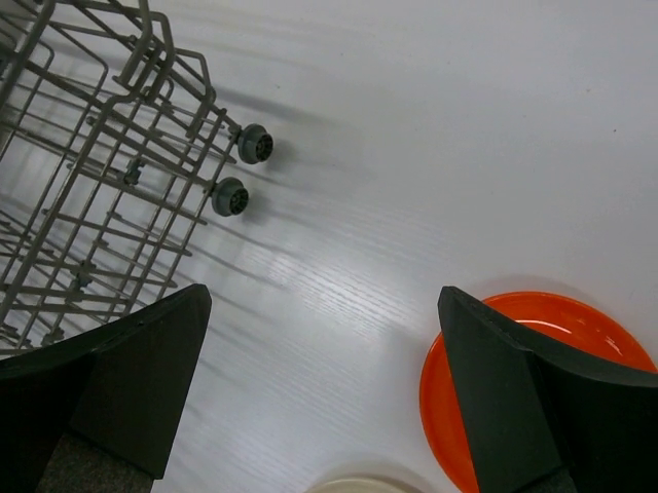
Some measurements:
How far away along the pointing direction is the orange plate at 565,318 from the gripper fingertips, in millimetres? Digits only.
57
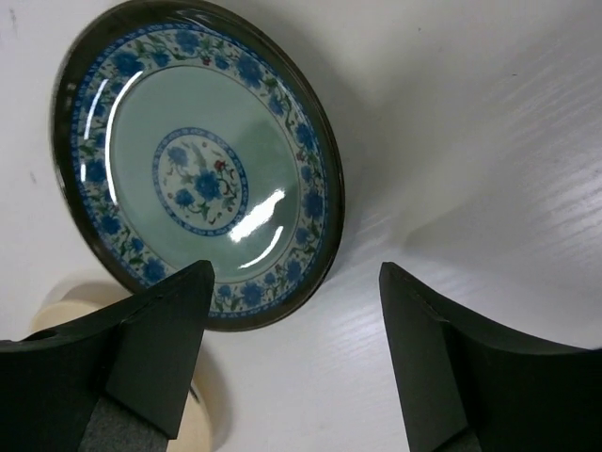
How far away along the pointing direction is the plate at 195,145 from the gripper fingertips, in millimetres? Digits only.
55
